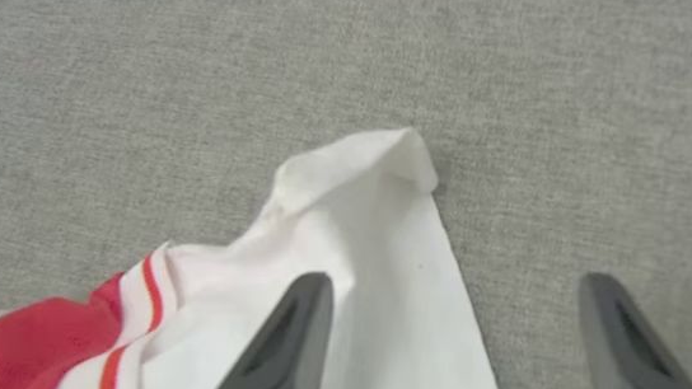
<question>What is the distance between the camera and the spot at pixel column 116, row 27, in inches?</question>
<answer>9.0in.</answer>
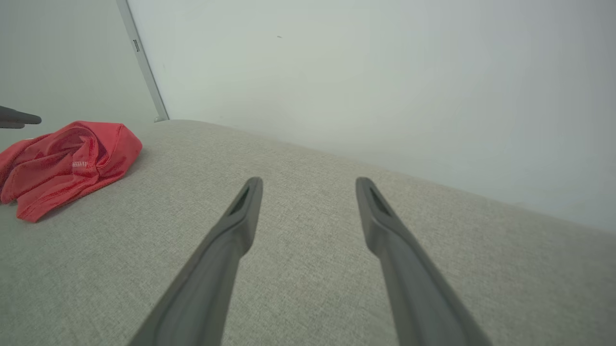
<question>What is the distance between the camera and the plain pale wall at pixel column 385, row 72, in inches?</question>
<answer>16.5in.</answer>
